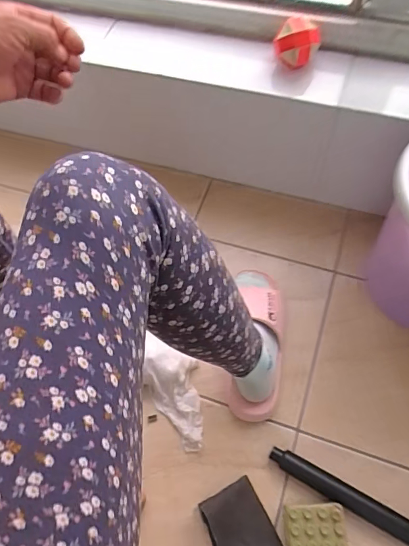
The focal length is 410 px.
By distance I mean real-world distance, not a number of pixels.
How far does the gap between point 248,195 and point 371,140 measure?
0.903ft

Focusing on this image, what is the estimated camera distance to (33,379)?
0.888 feet

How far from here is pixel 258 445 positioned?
0.670 meters

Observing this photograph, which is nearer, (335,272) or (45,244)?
(45,244)

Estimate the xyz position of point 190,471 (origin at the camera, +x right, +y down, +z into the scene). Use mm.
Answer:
(-23, 322, 662)

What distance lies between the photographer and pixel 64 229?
303 millimetres

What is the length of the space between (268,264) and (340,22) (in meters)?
0.417

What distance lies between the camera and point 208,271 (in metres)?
0.414

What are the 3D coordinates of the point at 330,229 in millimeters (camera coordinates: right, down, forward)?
(252, -86, 816)

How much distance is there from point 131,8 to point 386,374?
2.627 ft

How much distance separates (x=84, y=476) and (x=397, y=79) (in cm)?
75.5

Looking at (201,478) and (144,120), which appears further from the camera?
(144,120)

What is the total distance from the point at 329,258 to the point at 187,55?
0.508 m

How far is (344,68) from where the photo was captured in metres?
0.689

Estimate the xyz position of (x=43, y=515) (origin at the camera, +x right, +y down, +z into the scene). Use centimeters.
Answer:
(-9.9, 14.9, 25.1)

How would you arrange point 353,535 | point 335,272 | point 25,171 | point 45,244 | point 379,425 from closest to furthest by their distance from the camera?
point 45,244, point 353,535, point 379,425, point 335,272, point 25,171

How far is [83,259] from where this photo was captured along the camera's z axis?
0.300m

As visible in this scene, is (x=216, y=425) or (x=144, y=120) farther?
(x=144, y=120)

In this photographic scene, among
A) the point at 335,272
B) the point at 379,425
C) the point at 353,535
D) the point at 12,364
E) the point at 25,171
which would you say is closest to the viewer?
the point at 12,364

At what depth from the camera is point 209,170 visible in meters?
0.918

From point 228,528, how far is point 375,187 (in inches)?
25.06

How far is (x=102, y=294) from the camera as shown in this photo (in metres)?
0.302

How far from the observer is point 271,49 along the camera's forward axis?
2.311ft
